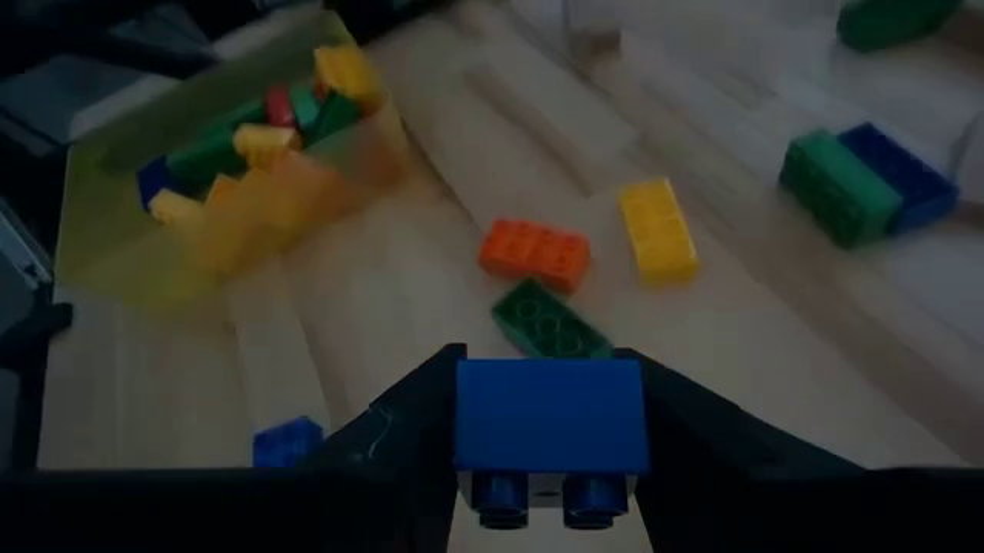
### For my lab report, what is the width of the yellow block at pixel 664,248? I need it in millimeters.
~32 millimeters

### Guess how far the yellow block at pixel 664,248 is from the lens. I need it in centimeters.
~28.0 centimeters

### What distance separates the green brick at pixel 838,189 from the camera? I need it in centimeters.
~26.4 centimeters

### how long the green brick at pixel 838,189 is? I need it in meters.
~0.068 meters

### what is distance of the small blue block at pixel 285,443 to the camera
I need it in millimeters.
~268 millimeters

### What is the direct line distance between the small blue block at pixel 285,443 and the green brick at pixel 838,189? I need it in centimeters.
~32.7 centimeters

